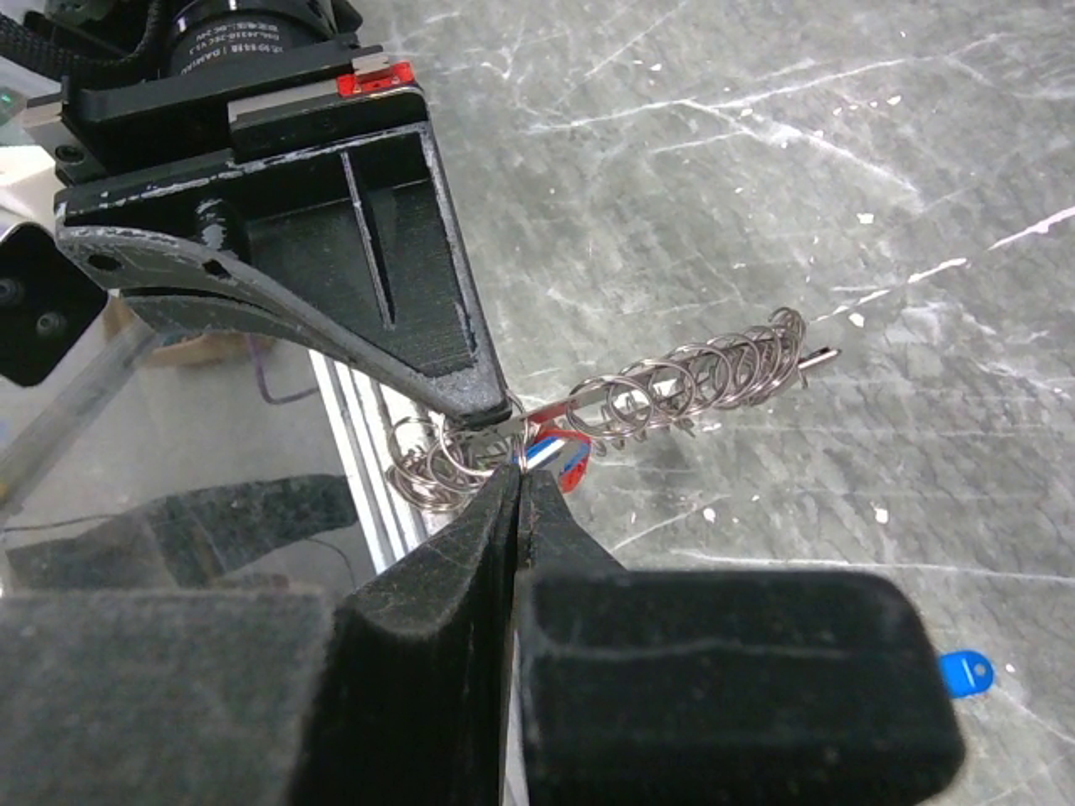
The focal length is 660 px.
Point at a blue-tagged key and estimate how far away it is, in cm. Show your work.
Location: (964, 670)
Endpoints: (963, 650), (972, 694)
Apparent size = sqrt((972 - 963)^2 + (694 - 650)^2) = 45 px
Real size ≈ 2.3 cm
Distance = focal length * real size / apparent size = 660 * 2.3 / 45 = 33.7 cm
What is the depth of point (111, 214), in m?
0.17
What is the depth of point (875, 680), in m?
0.04
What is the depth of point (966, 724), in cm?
34.9
